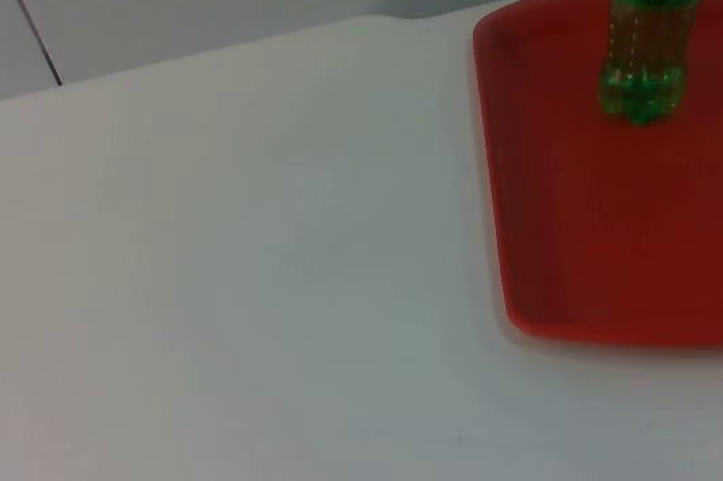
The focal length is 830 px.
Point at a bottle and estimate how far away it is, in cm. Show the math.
Pixel: (642, 83)
Edge pixels: (609, 45), (684, 54)
Apparent size = √((684 − 609)² + (54 − 45)²) = 76 px
Actual size ≈ 5.2 cm
Distance = focal length × actual size / apparent size = 830 × 5.2 / 76 = 56.8 cm
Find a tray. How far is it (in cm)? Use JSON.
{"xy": [711, 226], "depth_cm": 54.5}
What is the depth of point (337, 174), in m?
0.604
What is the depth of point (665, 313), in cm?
50.0
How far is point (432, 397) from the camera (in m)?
0.474
